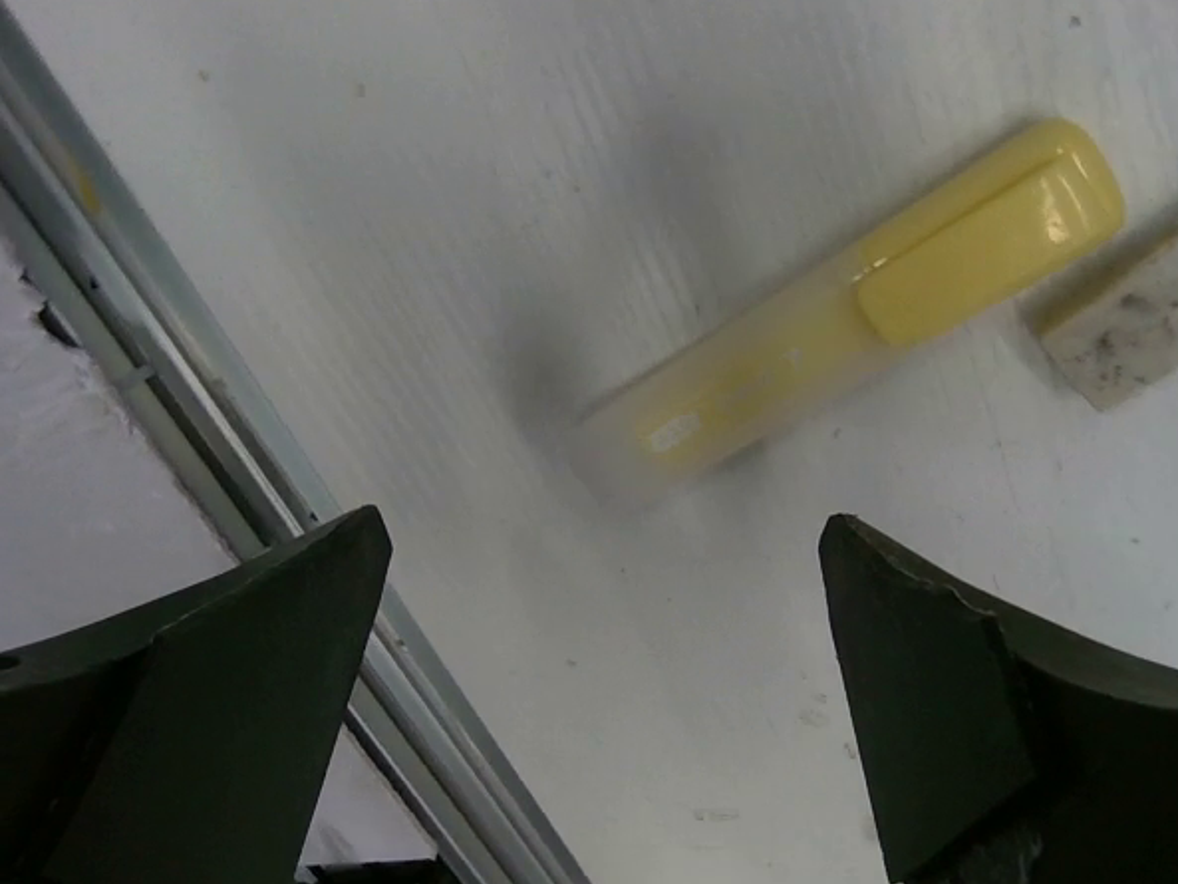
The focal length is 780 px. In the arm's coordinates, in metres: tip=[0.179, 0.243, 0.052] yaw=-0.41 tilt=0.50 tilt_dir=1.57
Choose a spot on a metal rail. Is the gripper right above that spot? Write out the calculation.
Metal rail: at (199, 471)
Going straight down, the gripper lands at: (642, 452)
Gap right in the image ≈ -0.136 m
Gap up in the image ≈ -0.025 m
Image right, in the arm's axes = (cos(yaw), sin(yaw)) = (cos(-0.41), sin(-0.41)) = (0.917, -0.399)
Image up, in the arm's axes = (-sin(yaw), cos(yaw)) = (0.399, 0.917)
Move = gap right · image right + gap up · image up = -0.136 · (0.917, -0.399) + (-0.025) · (0.399, 0.917) = (-0.135, 0.031) m
Goal = tip + move = (0.179, 0.243) + (-0.135, 0.031) = (0.044, 0.274) m
Distance to move = √((-0.135)² + 0.031²) = 0.139 m
Lined up (within 0.02 m)? 0.139 ≥ 0.02, so no
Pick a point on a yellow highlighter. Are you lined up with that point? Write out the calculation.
Yellow highlighter: at (855, 312)
Going straight down, the gripper lands at: (642, 452)
Gap right in the image ≈ 0.043 m
Gap up in the image ≈ 0.039 m
Image right, in the arm's axes = (cos(yaw), sin(yaw)) = (cos(-0.41), sin(-0.41)) = (0.917, -0.399)
Image up, in the arm's axes = (-sin(yaw), cos(yaw)) = (0.399, 0.917)
Move = gap right · image right + gap up · image up = 0.043 · (0.917, -0.399) + 0.039 · (0.399, 0.917) = (0.055, 0.019) m
Goal = tip + move = (0.179, 0.243) + (0.055, 0.019) = (0.234, 0.262) m
Distance to move = √(0.055² + 0.019²) = 0.058 m
Lined up (within 0.02 m)? 0.058 ≥ 0.02, so no
